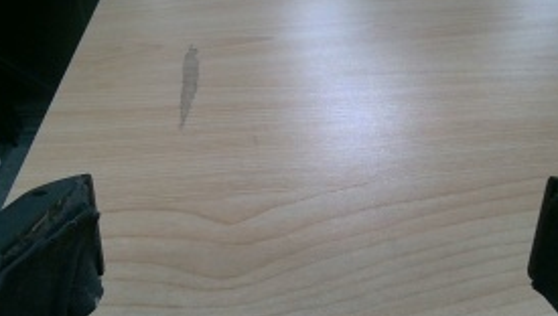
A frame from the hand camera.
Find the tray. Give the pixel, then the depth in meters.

not visible

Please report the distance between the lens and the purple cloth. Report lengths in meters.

not visible

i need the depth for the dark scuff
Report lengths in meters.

about 0.245 m

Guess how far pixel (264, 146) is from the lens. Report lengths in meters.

about 0.204 m

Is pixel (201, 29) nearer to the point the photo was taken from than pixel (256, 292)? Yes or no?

no

